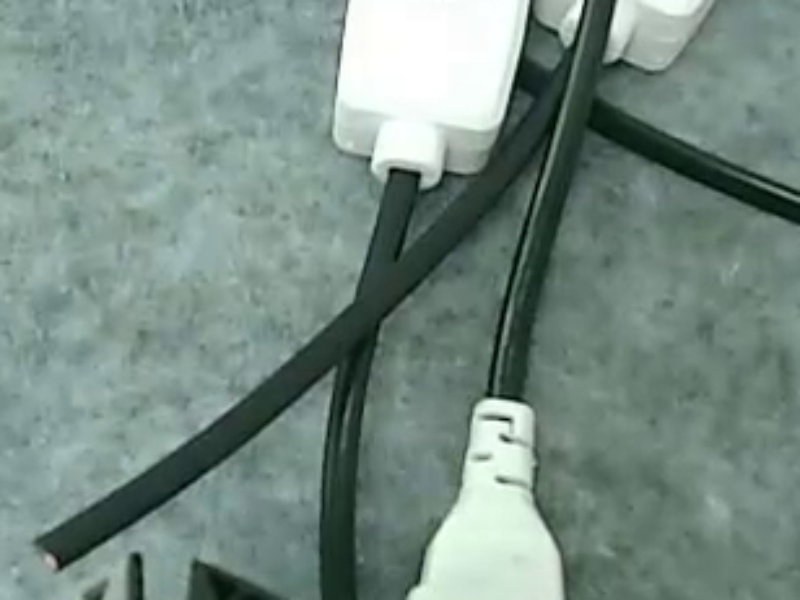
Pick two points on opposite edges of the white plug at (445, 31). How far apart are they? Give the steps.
Real size ≈ 2.5 cm
Edge pixels: (345, 15), (520, 43)
Size in pixels = √((520 - 345)² + (43 - 15)²) = 177 px
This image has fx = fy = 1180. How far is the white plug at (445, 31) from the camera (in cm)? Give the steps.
Depth = focal length × real size / size in pixels = 1180 × 2.5 / 177 = 16.7 cm
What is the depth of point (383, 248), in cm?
16.5
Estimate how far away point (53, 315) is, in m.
0.168
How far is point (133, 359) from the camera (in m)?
0.166
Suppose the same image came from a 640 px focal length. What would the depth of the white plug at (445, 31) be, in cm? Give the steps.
Depth = focal length × real size / size in pixels = 640 × 2.5 / 177 = 9.0 cm
